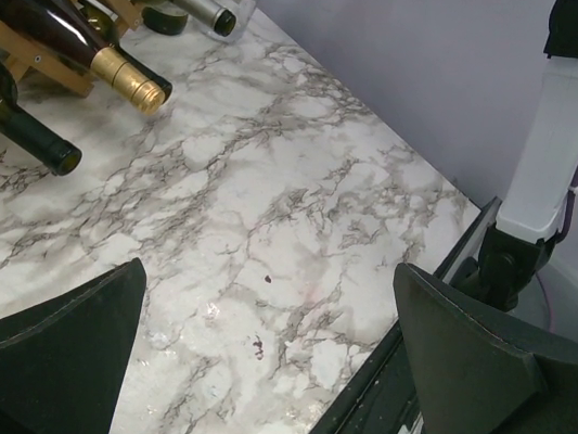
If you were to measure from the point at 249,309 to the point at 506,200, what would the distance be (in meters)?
0.315

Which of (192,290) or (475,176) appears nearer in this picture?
(192,290)

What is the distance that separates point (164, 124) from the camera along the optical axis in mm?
566

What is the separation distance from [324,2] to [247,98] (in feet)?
1.032

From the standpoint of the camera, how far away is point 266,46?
80.1 centimetres

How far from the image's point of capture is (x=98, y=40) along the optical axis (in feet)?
1.239

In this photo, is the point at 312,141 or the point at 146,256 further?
the point at 312,141

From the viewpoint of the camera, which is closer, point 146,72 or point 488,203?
point 146,72

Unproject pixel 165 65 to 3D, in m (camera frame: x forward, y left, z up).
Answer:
(0.641, 0.187, 0.229)

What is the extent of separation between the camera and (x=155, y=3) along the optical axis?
19.34 inches

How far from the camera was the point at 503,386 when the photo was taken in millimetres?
76

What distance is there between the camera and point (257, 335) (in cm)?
43.7

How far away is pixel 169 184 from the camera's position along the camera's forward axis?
506 mm

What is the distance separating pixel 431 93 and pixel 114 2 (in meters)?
0.557

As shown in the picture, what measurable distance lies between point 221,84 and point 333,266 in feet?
1.128

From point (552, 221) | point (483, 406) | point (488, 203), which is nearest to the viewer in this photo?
point (483, 406)

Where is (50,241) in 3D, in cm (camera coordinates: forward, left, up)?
(40.5, 23.0, -2.4)

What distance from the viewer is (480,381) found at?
0.085 meters

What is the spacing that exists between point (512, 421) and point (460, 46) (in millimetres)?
770

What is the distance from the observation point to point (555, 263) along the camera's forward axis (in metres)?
0.760

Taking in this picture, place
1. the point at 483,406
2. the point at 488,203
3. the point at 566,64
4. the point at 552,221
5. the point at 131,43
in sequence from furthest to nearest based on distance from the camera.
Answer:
1. the point at 488,203
2. the point at 131,43
3. the point at 552,221
4. the point at 566,64
5. the point at 483,406

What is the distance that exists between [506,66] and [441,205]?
0.249 metres

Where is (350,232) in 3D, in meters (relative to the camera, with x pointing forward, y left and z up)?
(0.589, -0.085, -0.022)
